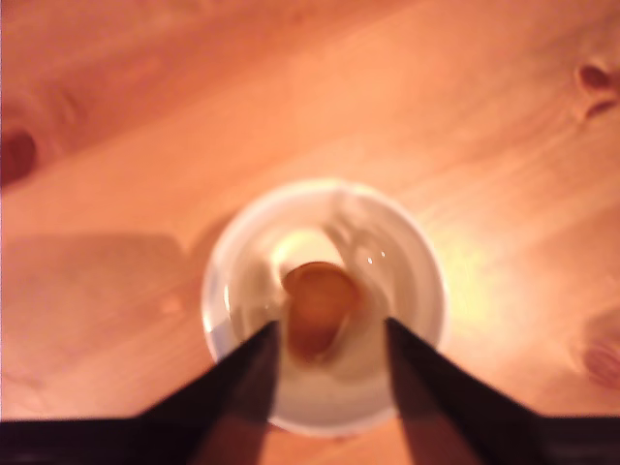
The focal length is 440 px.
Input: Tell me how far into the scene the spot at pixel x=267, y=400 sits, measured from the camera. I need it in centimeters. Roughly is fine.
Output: 12 cm.
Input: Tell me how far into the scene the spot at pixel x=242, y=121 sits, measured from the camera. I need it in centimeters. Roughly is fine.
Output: 22 cm.
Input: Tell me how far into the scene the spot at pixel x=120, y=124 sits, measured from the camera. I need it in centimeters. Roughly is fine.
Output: 22 cm.
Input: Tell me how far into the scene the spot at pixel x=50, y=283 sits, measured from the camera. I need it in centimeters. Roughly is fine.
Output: 22 cm.
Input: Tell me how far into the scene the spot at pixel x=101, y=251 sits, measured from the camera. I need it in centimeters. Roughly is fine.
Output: 22 cm.
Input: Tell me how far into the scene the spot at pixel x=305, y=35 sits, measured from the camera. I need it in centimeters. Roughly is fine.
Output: 23 cm.
